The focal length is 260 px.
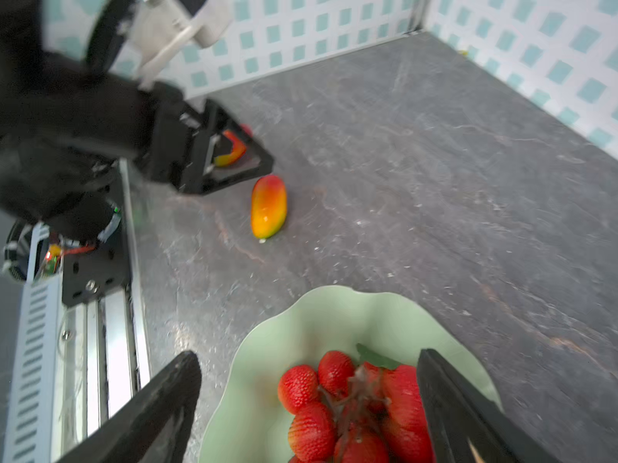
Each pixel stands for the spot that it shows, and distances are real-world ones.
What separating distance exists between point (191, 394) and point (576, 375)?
0.369 metres

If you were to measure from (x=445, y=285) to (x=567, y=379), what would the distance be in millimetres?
134

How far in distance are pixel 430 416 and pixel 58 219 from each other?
1.239 ft

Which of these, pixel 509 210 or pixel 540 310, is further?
pixel 509 210

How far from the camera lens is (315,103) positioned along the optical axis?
1.608 ft

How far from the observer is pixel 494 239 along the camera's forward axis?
0.345 m

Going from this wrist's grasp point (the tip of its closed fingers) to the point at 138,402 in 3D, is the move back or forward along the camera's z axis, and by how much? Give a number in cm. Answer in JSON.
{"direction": "back", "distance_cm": 2.9}

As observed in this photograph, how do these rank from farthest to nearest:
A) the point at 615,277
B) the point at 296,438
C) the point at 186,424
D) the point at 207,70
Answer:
the point at 207,70 > the point at 615,277 > the point at 296,438 > the point at 186,424

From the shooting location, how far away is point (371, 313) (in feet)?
0.827

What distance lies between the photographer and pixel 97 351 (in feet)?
0.926

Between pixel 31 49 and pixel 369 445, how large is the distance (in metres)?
0.295

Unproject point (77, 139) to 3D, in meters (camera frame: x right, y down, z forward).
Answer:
(-0.155, -0.058, 0.171)

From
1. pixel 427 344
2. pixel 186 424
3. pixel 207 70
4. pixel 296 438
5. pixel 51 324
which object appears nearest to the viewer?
pixel 186 424

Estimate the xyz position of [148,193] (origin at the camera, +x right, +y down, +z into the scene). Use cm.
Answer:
(-24.1, -5.4, 38.6)

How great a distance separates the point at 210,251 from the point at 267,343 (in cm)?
15.2

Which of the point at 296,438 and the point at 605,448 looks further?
the point at 605,448

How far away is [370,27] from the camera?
2.103 ft

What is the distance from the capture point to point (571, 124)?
0.475 meters

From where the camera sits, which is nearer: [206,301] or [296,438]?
[296,438]

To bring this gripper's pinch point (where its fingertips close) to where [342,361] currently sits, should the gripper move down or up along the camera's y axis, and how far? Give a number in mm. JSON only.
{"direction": "down", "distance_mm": 66}

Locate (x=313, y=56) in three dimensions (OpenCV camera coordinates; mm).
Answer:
(10, -412, 635)

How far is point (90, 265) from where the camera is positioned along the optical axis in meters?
0.321

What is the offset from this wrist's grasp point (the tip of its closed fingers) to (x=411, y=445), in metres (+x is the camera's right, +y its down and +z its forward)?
(0.075, 0.096, 0.094)

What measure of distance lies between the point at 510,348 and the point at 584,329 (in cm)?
9.0

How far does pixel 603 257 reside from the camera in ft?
1.083

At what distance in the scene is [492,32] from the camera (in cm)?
53.6

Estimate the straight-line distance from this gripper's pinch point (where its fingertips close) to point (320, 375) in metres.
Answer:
0.167
